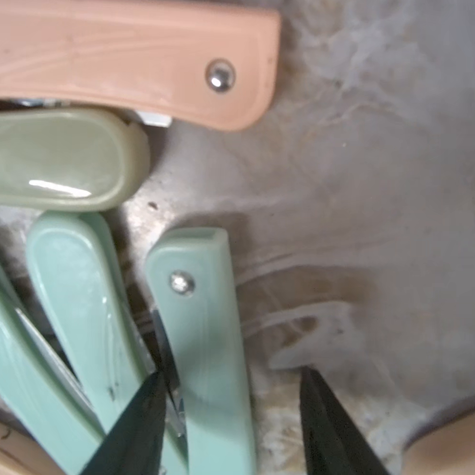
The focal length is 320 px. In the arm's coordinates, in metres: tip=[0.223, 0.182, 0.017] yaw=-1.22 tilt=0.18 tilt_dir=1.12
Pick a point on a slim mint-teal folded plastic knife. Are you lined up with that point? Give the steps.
Slim mint-teal folded plastic knife: pixel (204, 317)
Spot straight below the gripper: (235, 389)
Gap right in the image ~ -0.007 m
Gap up in the image ~ 0.026 m
Image right, in the arm's axes = (cos(yaw), sin(yaw)) = (cos(-1.22), sin(-1.22)) = (0.344, -0.939)
Image up, in the arm's axes = (-sin(yaw), cos(yaw)) = (0.939, 0.344)
Move = gap right * image right + gap up * image up = -0.007 * (0.344, -0.939) + 0.026 * (0.939, 0.344) = (0.022, 0.016) m
Target = tip + move = (0.223, 0.182) + (0.022, 0.016) = (0.245, 0.198) m
Length of the move = sqrt(0.022**2 + 0.016**2) = 0.027 m
Lined up (within 0.02 m)? 0.027 >= 0.02, so no
